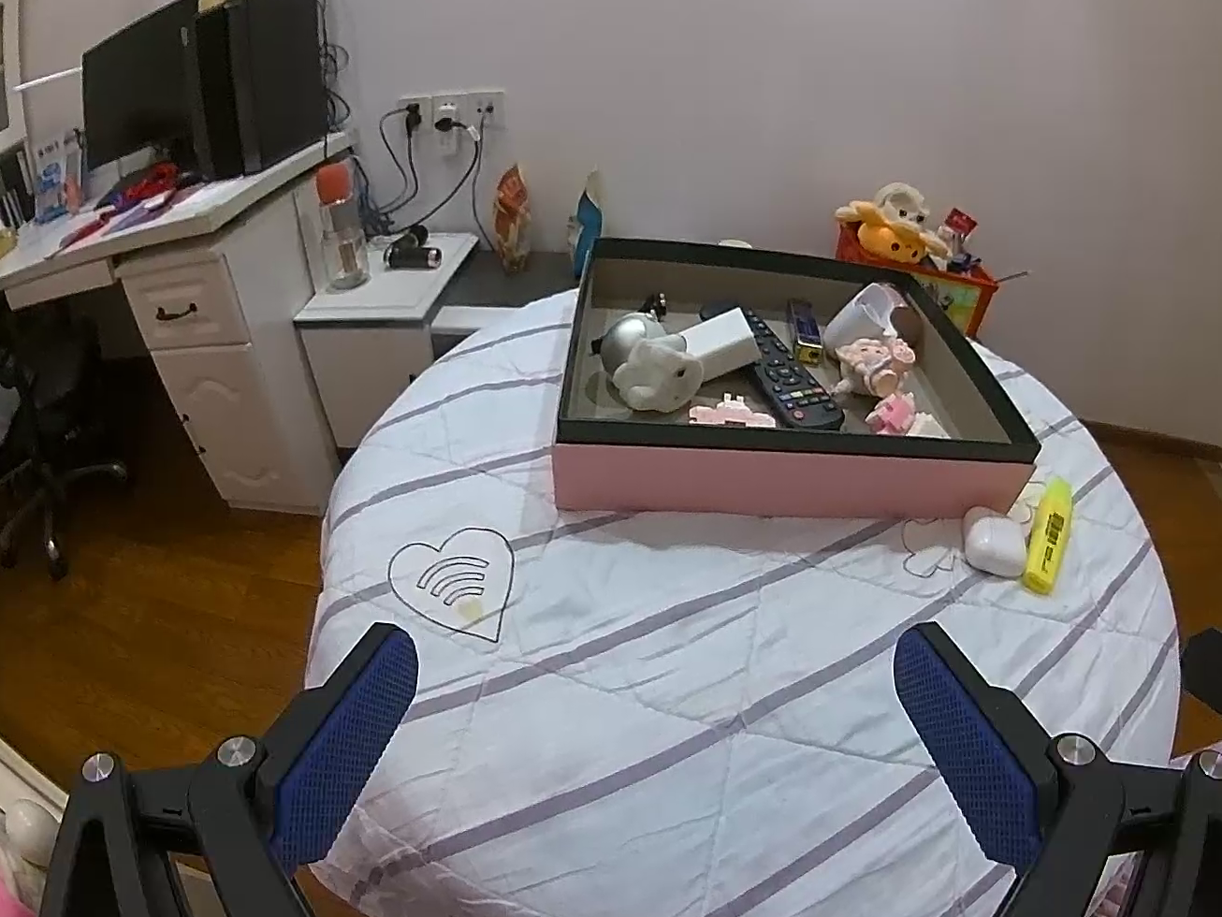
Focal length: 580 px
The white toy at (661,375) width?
Probably around 4.7 centimetres.

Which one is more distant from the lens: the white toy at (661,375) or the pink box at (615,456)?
The white toy sits farther back.

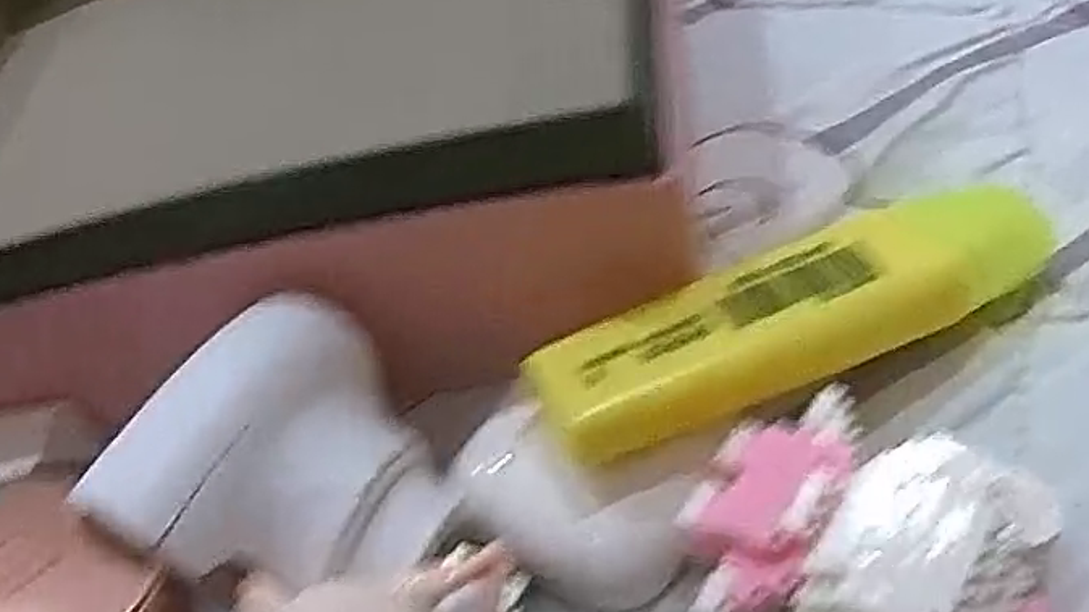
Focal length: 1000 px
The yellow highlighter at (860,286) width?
Probably around 2.4 centimetres.

